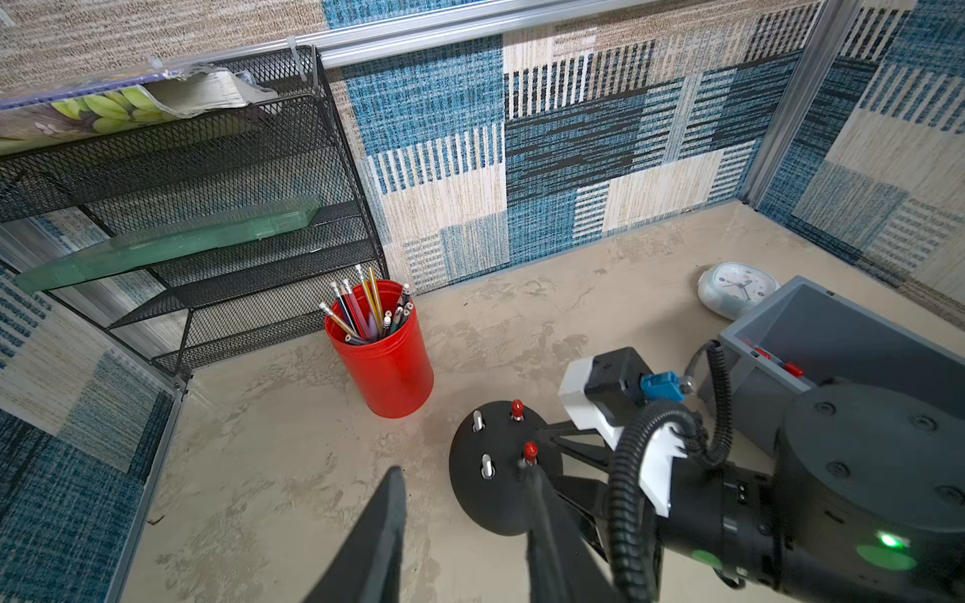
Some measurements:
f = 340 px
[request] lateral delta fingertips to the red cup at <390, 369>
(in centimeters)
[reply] left by 9.1cm
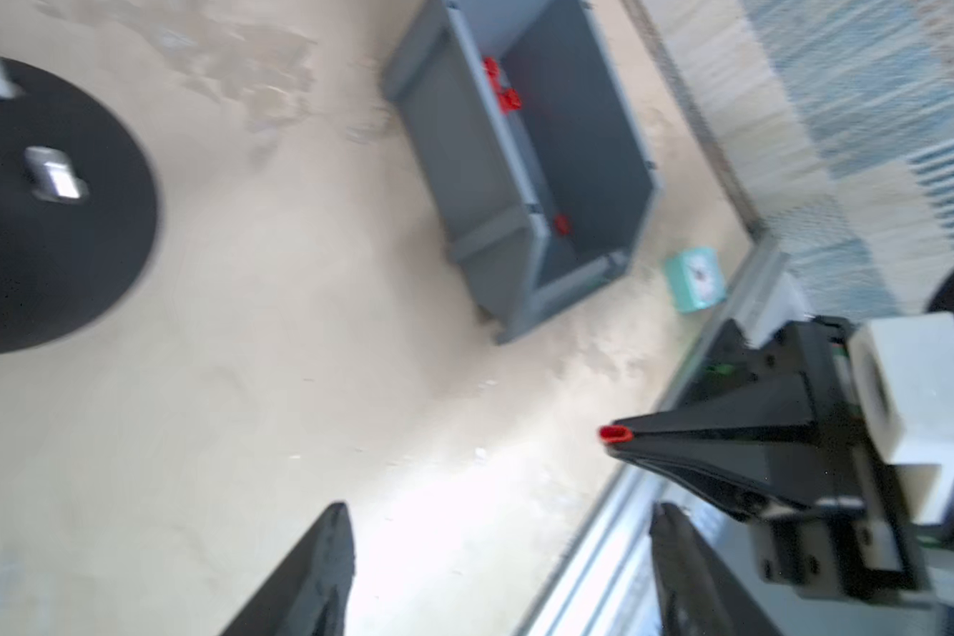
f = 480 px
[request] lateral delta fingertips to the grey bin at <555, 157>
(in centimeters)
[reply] right by 4.7cm
